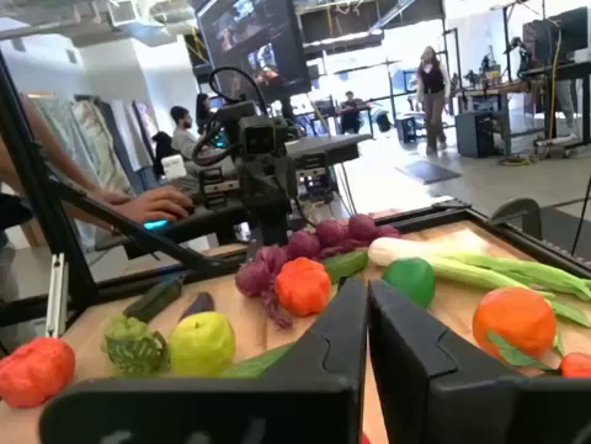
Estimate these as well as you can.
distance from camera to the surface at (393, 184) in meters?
The camera's distance to the surface at (393, 184) comes out to 4.44 meters.

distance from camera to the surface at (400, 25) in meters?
The camera's distance to the surface at (400, 25) comes out to 5.30 meters.

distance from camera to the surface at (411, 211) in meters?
The camera's distance to the surface at (411, 211) comes out to 0.80 meters.

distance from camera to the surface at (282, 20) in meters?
The camera's distance to the surface at (282, 20) comes out to 1.06 meters.

